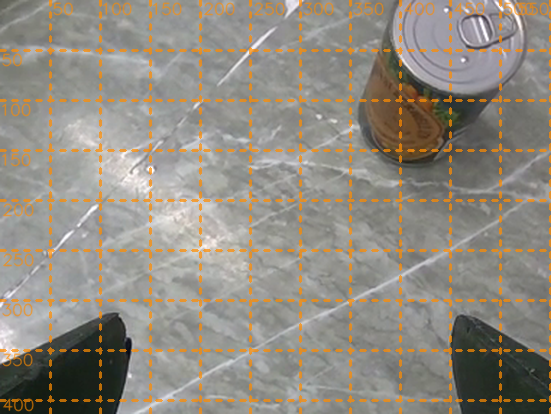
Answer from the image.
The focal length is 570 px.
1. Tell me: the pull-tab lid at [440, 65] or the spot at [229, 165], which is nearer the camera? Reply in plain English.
Weighing the pull-tab lid at [440, 65] against the spot at [229, 165] for camera distance, the nearer is the pull-tab lid at [440, 65].
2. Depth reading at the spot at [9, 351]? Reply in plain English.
Looking through the camera, the spot at [9, 351] is about 0.358 m away.
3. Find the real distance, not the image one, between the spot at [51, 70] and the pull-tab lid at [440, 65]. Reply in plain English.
A straight line from the spot at [51, 70] to the pull-tab lid at [440, 65] would be 0.267 m long.
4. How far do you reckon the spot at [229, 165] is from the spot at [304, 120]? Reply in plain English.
The spot at [304, 120] lies at a distance from the spot at [229, 165] of about 0.062 m.
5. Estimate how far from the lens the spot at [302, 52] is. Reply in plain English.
In this image, the depth of the spot at [302, 52] is roughly 0.419 m.
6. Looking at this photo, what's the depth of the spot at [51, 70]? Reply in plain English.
The spot at [51, 70] is at a depth of 0.412 m.
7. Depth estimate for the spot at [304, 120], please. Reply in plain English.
The distance from the camera to the spot at [304, 120] comes out to 0.404 m.
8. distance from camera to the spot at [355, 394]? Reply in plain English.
The spot at [355, 394] sits 0.352 m from the camera.
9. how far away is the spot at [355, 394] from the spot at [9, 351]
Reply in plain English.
The distance separating the spot at [9, 351] and the spot at [355, 394] is roughly 0.220 m.
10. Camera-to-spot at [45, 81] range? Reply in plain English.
The range from the camera to the spot at [45, 81] is 0.410 m.
